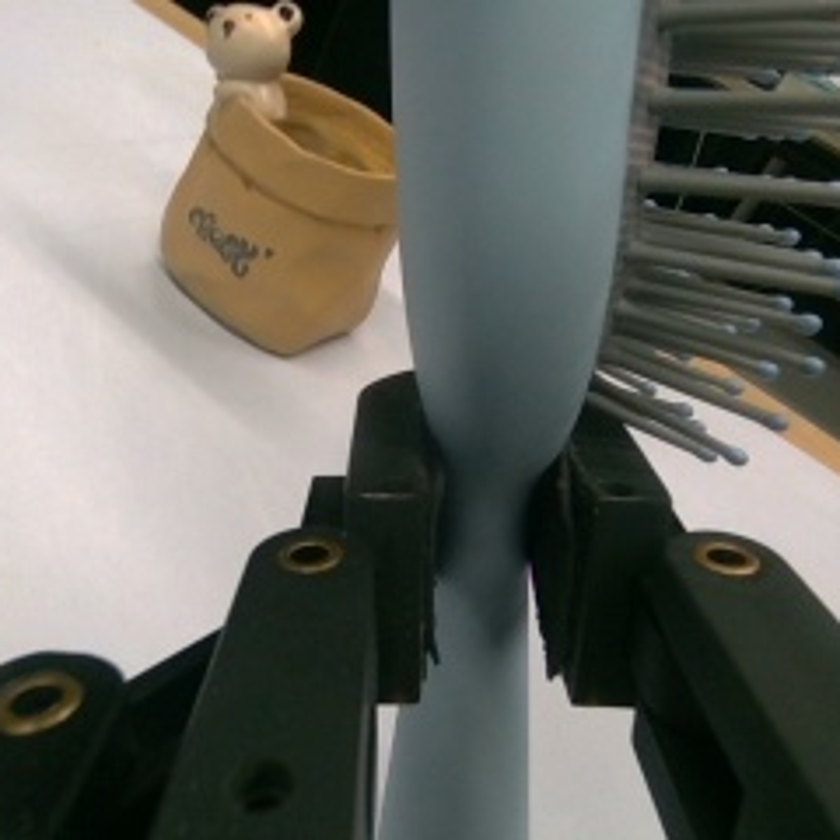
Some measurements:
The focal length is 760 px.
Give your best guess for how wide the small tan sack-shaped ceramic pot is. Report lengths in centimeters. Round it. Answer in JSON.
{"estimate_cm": 7}
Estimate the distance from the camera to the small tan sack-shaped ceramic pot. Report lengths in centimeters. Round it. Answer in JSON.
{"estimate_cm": 25}
